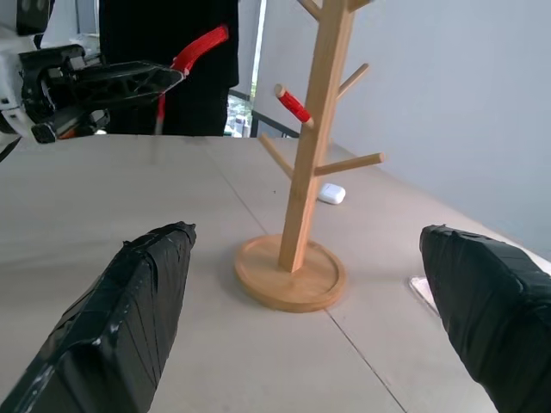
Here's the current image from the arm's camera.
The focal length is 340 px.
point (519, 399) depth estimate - 6.4cm.
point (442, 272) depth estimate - 8.8cm.
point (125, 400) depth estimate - 6.2cm.
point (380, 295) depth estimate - 38.3cm.
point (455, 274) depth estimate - 8.2cm.
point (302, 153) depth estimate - 31.8cm.
